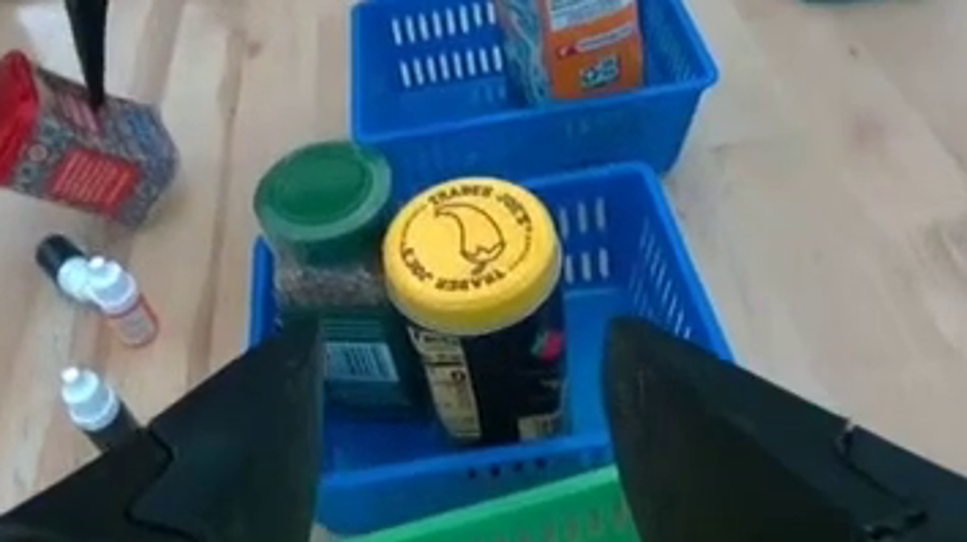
How wide does the green lid at (x=325, y=186) measure in centimetres?
=> Something like 4.3 cm.
Estimate the distance that separates the blue tray at (x=404, y=477) and the green lid at (x=325, y=186). Report lengths in centimetres.
=> My estimate is 9.1 cm.
